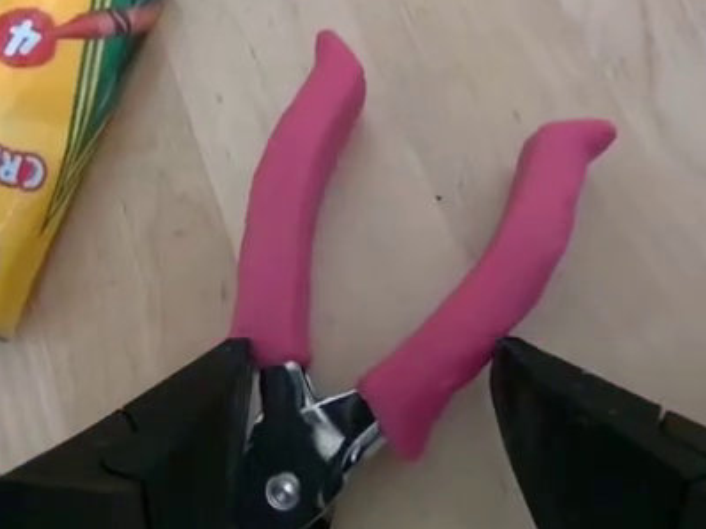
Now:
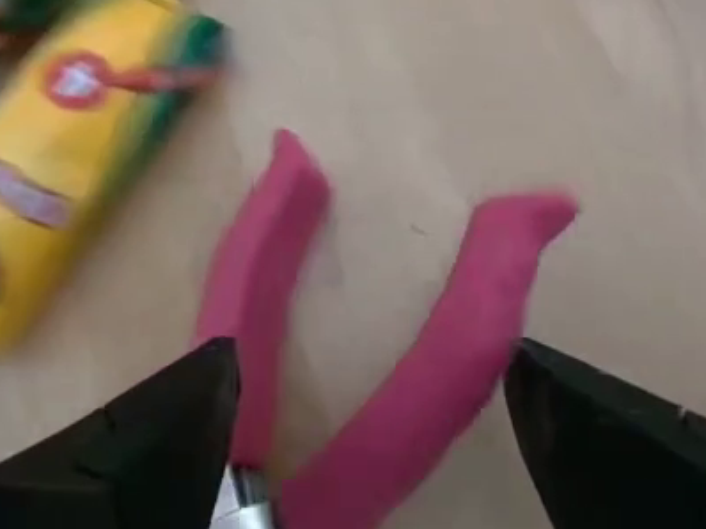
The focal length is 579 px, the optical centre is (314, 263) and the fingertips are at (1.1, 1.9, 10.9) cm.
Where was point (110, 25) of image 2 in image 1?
out of view
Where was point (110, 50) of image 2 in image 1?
[50, 2]
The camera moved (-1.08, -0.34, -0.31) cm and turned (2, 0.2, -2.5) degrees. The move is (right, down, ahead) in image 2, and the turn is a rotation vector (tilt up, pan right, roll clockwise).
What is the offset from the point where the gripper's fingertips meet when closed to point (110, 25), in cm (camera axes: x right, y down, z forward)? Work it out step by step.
In image 1: out of view, so can't triangulate
Depth by eye ≈ 12.3 cm
Right of the camera = (x - centre x) × depth / focal length = (110 - 314) × 12.3 / 579 = -4.3 cm
Down from the camera = (y - centre y) × depth / focal length = (25 - 263) × 12.3 / 579 = -5.1 cm
Offset = (right, down, depth) - fingertips = (-4.3, -5.1, 12.3) - (1.1, 1.9, 10.9) = (-5.4, -7.0, 1.4) cm
Would the fingertips close on that exact spot? no
